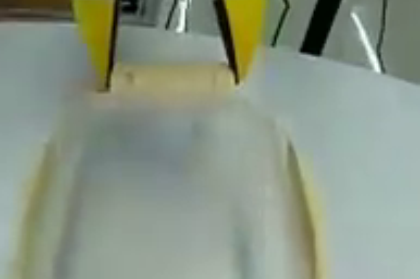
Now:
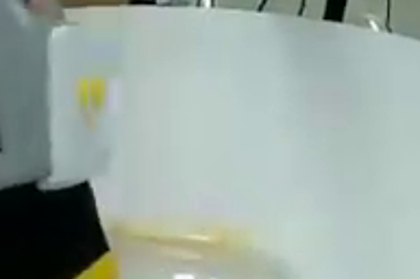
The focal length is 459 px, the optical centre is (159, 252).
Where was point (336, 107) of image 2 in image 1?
[310, 180]
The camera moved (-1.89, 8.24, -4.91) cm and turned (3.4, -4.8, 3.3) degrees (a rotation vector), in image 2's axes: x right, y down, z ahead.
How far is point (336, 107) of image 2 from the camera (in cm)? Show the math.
Same point in image 1: (310, 180)
Lens distortion: too large to triangulate
Depth ≈ 35.5 cm
